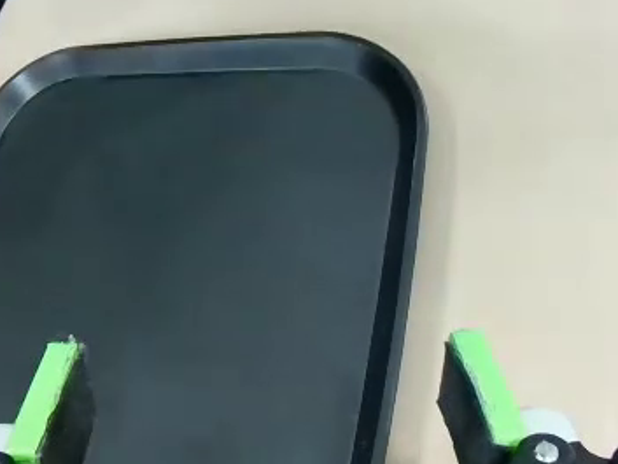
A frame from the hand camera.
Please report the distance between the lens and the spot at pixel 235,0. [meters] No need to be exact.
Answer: That's 0.35 meters.
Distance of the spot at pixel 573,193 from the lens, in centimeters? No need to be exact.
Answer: The camera is 26 centimeters from the spot at pixel 573,193.
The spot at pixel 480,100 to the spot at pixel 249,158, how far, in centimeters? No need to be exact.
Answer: They're about 11 centimeters apart.
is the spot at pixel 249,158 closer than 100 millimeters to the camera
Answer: no
